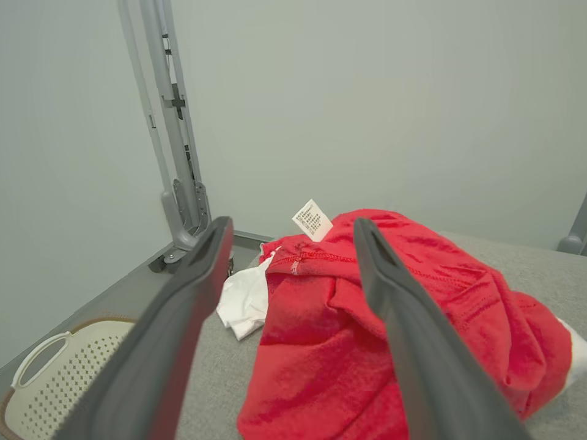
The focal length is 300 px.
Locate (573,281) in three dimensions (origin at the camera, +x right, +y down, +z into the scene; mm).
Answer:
(301, 66, 321)

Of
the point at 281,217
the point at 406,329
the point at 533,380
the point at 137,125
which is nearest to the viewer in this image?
the point at 406,329

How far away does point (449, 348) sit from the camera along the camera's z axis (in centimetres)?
6.3

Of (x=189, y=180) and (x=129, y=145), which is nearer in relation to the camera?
(x=129, y=145)

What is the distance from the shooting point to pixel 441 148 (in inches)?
25.41

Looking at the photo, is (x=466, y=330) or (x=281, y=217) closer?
(x=466, y=330)

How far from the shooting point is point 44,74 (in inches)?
21.06

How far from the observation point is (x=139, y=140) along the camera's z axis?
76.5cm

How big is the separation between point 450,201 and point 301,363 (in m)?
0.62

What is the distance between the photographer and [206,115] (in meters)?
0.84

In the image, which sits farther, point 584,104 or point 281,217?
point 281,217

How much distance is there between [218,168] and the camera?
3.005ft

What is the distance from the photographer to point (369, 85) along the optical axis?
25.14 inches

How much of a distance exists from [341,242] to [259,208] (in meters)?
0.70

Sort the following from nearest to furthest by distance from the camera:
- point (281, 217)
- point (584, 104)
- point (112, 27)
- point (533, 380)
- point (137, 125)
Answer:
point (533, 380), point (584, 104), point (112, 27), point (137, 125), point (281, 217)

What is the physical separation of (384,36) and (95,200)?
2.392ft

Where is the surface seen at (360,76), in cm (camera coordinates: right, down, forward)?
(14.5, -31.2, 63.6)

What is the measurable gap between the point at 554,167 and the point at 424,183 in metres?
0.24

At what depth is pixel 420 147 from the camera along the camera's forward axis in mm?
661

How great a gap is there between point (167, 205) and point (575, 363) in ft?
2.97

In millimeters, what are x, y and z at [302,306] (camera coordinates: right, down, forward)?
(7, 62, 217)

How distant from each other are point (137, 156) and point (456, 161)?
77.3 cm

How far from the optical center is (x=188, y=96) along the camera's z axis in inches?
32.79
